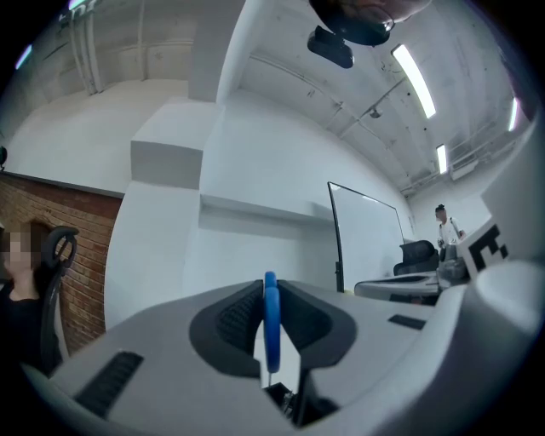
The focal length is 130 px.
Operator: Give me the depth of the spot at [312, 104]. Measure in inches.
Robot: Approximately 55.8 inches
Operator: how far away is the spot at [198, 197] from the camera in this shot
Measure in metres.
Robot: Approximately 0.623 metres
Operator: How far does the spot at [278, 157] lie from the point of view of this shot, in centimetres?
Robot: Approximately 97.7 centimetres
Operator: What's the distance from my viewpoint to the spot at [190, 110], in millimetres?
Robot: Approximately 570 millimetres
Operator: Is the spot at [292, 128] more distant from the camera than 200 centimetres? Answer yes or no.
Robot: No
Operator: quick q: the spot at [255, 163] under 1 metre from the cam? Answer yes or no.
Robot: Yes
